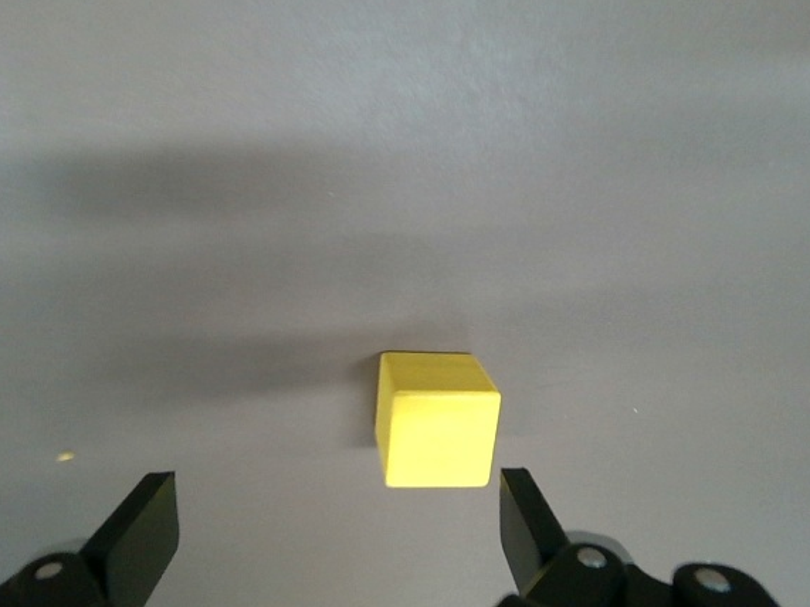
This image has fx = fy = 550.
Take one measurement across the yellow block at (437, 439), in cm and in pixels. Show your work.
Actual span ~ 6.5 cm
Endpoints: (436, 486), (439, 353)
Span in the image = sqrt((439 - 436)**2 + (486 - 353)**2) = 133 px
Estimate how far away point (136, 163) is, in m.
0.248
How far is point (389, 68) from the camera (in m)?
0.247
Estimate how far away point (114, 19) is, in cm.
23.1
